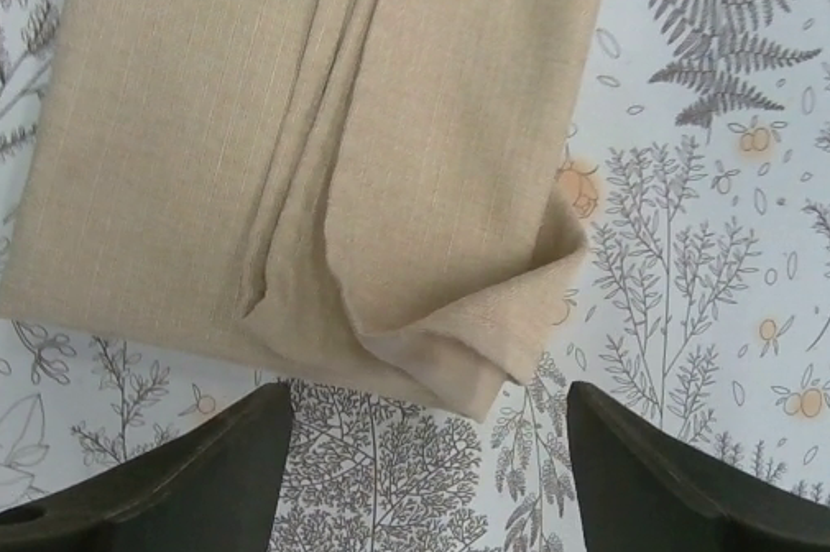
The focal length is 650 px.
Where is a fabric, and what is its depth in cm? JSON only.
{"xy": [306, 114], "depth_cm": 21.2}
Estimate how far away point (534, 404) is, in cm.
24.9
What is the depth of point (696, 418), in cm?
26.8
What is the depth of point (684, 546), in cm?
7.9
